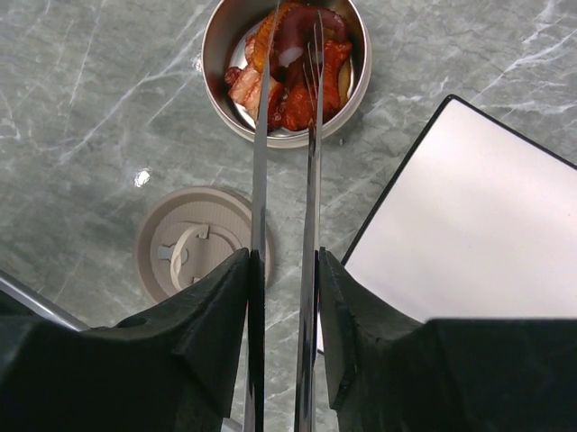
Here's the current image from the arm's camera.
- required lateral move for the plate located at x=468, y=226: right
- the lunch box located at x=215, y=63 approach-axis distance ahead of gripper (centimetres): 16.0
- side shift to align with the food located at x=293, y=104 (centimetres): right: 0.3
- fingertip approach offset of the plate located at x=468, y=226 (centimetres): 8.1
